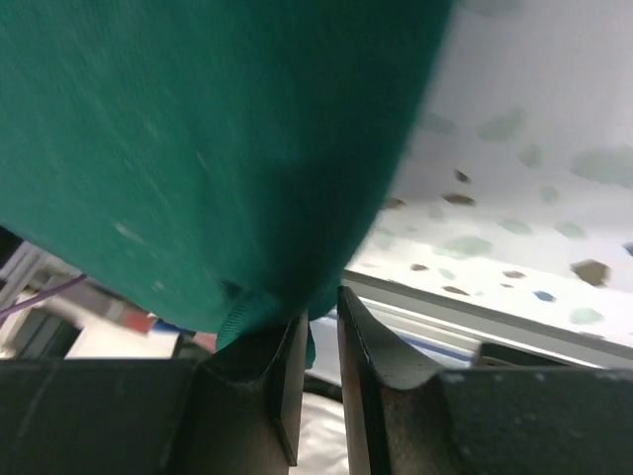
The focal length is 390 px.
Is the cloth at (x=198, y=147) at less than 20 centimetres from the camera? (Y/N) Y
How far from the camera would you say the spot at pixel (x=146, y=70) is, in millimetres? 98
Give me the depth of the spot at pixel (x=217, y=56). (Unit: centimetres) 8.9
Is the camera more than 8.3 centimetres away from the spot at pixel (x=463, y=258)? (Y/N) Y
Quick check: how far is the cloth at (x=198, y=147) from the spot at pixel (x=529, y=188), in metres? 0.099
